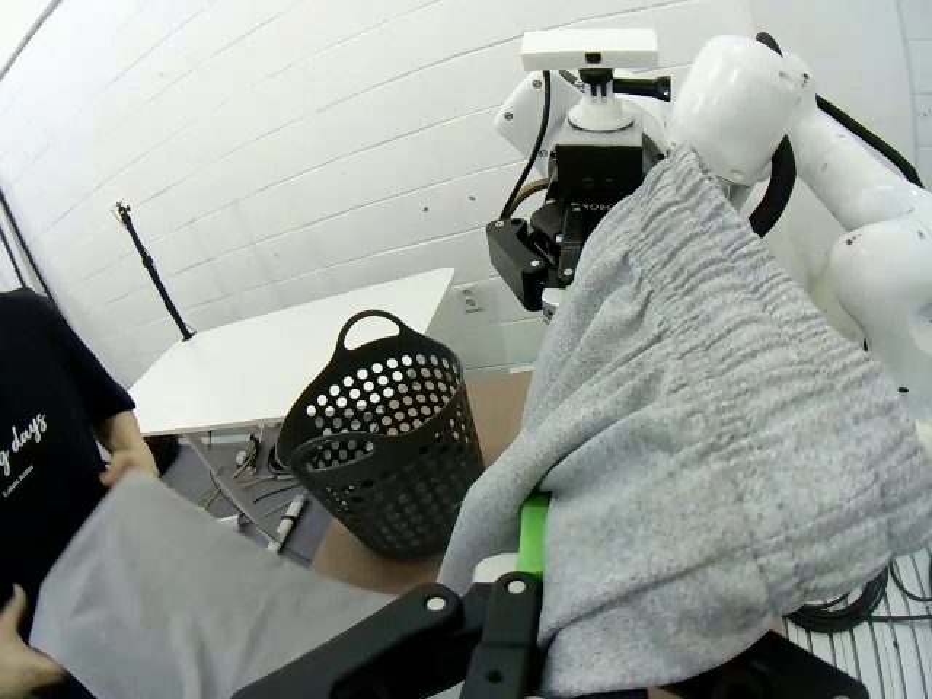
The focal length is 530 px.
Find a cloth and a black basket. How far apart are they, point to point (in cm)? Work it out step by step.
Cloth: pixel (730, 459), depth ≈ 8.2 cm
Black basket: pixel (376, 437), depth ≈ 53.2 cm
Difference across the image ≈ 15.1 cm
Depth difference = 53.2 − 8.2 = 45.0 cm
Total distance = √(difference across the image² + depth difference²) = √(15.1² + 45.0²) = 47.5 cm
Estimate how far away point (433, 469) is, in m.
0.56
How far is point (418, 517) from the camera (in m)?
0.58
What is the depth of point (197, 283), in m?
2.11
